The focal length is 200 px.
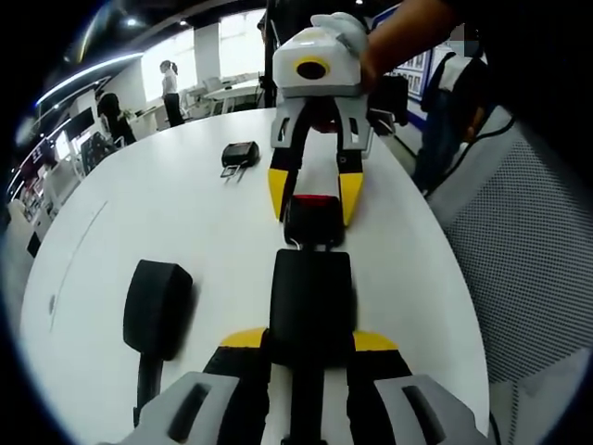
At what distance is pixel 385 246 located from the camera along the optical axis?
0.169 m

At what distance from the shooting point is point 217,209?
7.86 inches

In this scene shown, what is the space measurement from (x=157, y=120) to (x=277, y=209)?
4.585m

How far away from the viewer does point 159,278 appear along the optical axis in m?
0.109

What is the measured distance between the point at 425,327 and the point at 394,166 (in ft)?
0.779

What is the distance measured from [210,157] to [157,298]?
269mm

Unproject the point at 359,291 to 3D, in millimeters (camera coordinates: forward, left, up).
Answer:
(141, -40, -41)

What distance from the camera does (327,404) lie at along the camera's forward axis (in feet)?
0.290

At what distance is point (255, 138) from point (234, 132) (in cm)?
8.4

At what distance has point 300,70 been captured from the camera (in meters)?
0.113

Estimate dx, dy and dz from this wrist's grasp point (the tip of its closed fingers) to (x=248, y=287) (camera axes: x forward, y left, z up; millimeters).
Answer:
(26, 48, 20)

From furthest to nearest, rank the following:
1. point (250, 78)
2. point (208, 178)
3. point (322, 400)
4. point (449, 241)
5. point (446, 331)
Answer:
point (250, 78), point (208, 178), point (449, 241), point (446, 331), point (322, 400)

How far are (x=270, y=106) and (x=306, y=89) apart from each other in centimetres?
71.1

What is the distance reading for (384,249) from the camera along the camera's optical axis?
0.167 meters

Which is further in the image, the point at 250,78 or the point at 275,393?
the point at 250,78

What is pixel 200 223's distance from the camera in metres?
0.185

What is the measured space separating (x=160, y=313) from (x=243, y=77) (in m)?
4.342

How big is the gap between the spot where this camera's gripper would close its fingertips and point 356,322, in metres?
0.033

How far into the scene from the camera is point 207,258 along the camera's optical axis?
15.8 cm

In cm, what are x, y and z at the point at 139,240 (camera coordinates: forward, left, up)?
(16.9, 19.7, -0.4)

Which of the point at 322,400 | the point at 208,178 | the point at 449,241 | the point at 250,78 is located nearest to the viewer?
the point at 322,400

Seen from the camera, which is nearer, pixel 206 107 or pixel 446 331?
pixel 446 331

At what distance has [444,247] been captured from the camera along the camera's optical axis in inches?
6.63

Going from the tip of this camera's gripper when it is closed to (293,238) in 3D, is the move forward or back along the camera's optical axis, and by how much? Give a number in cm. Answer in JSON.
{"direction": "forward", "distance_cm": 4.3}

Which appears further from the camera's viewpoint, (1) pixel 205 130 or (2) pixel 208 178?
(1) pixel 205 130

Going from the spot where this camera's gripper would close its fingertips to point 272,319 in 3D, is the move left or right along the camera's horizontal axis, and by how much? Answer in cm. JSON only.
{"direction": "left", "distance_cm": 2.3}

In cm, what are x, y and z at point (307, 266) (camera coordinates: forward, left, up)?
(11.9, 0.0, -1.8)
